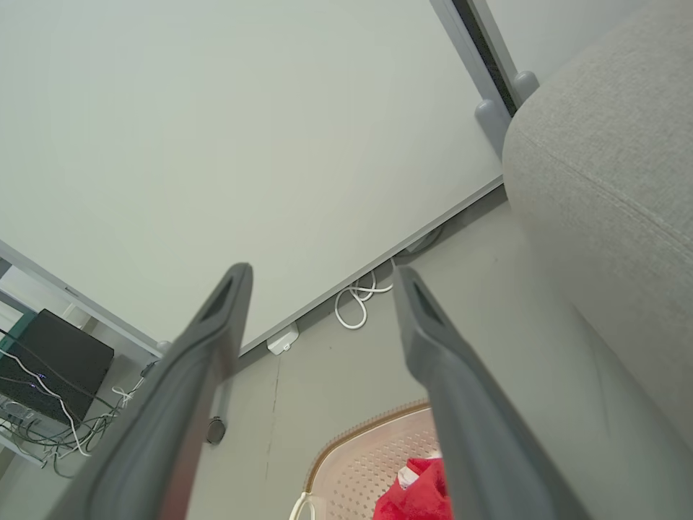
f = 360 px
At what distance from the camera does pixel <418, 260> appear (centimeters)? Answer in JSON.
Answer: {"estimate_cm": 87.6}
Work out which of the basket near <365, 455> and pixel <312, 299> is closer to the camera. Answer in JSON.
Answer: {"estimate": "basket near <365, 455>"}
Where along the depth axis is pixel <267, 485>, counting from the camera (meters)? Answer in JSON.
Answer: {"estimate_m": 0.712}
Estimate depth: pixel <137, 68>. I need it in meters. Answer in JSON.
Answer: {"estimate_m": 0.569}
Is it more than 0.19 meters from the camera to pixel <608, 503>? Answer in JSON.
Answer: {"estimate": true}
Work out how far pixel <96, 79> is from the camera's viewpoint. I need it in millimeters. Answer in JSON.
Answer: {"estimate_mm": 569}
